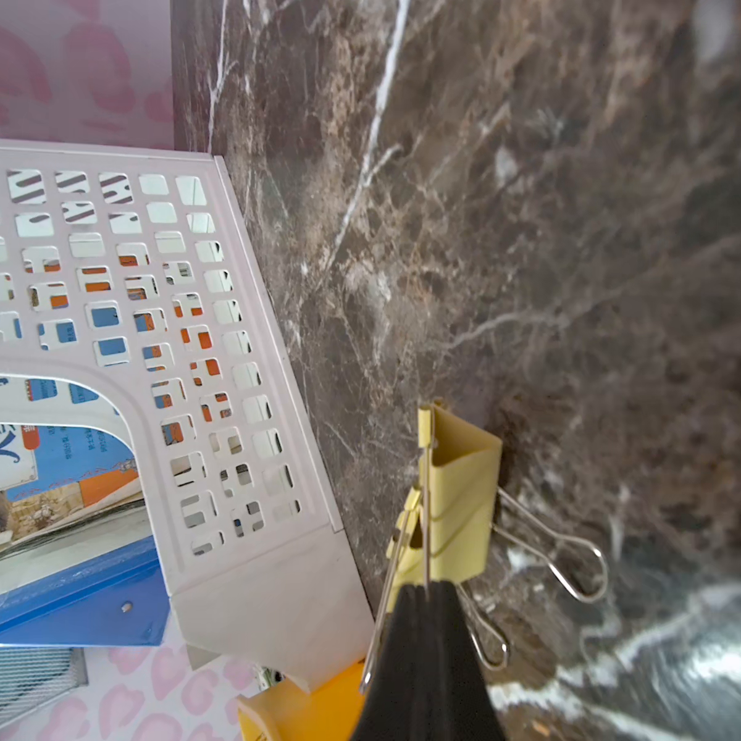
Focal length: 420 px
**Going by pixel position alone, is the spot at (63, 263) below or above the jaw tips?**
above

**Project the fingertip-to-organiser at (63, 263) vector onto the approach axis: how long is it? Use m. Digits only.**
0.16

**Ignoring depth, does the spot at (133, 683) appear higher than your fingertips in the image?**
no

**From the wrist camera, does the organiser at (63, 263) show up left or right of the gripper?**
left

